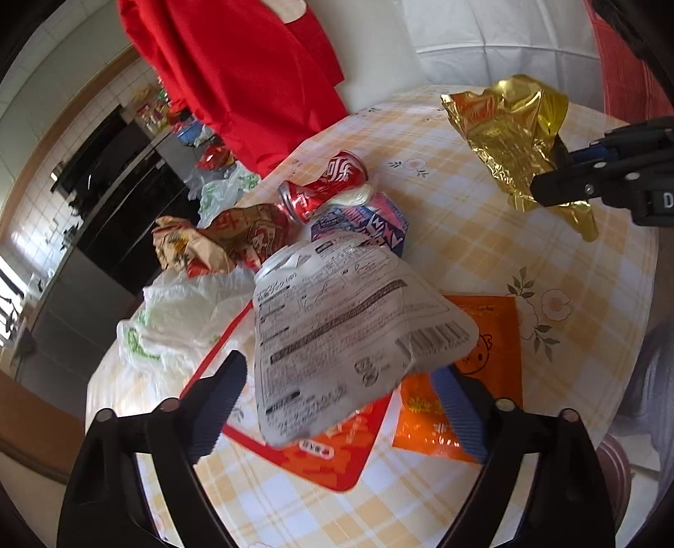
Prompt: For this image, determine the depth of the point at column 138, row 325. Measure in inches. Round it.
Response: 8 in

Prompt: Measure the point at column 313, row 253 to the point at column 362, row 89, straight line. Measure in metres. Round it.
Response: 0.51 m

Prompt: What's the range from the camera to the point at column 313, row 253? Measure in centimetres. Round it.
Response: 22 cm

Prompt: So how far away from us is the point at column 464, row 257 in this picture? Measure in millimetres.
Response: 198 mm

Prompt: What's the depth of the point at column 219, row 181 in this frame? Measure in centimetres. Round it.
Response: 105 cm

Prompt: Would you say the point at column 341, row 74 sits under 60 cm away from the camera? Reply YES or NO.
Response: YES

